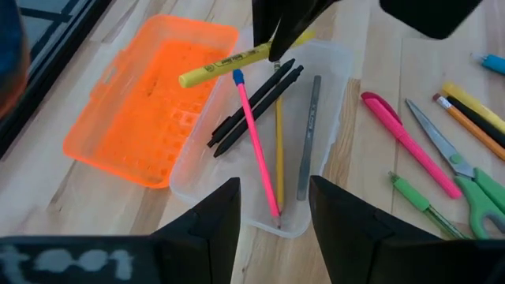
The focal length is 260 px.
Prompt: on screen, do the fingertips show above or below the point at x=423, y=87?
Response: below

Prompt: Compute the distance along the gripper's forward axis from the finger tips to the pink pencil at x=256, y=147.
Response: approximately 0.149 m

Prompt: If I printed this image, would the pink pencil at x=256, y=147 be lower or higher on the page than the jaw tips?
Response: higher

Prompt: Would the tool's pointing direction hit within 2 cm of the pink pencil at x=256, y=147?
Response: nope

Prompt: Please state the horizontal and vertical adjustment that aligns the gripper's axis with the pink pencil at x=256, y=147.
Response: left: 0.008 m and down: 0.036 m

